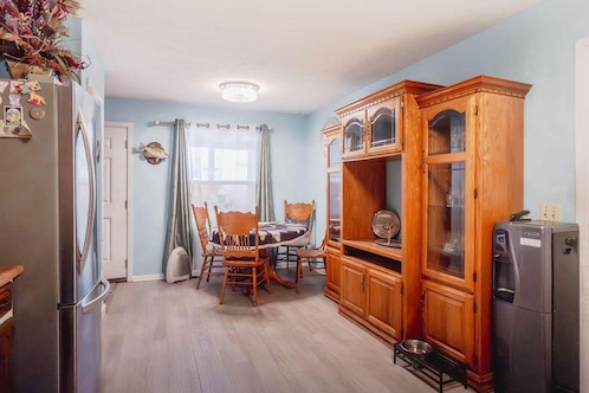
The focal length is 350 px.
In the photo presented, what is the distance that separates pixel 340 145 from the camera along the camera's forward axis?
378 centimetres

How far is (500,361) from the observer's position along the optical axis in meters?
2.14

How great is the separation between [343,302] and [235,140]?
2.95 m

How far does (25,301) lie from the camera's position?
1.63m

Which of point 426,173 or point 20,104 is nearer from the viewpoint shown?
point 20,104

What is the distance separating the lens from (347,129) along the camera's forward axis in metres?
3.50

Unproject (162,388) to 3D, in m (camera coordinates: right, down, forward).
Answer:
(-0.83, 1.21, 2.28)

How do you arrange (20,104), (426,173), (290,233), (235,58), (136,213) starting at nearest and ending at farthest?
(20,104)
(426,173)
(235,58)
(290,233)
(136,213)

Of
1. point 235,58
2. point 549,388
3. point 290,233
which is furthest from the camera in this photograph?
point 290,233

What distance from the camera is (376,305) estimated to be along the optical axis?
2994 millimetres

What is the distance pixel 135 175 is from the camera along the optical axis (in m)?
4.86

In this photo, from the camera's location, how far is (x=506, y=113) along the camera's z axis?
7.29 ft

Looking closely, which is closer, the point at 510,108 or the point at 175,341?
the point at 510,108

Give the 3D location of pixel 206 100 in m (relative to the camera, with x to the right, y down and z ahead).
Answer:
(-1.21, -1.34, 4.85)

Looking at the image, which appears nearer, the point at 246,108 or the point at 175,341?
the point at 175,341

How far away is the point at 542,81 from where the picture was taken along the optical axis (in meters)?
2.17

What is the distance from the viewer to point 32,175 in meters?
1.62

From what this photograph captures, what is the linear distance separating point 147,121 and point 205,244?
6.40ft

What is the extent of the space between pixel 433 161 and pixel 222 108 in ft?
11.8

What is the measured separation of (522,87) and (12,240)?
9.70ft

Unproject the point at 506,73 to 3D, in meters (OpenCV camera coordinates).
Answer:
(1.50, -0.86, 2.40)

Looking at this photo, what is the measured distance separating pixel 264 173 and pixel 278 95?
1.32m

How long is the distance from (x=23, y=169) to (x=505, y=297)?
2647 millimetres
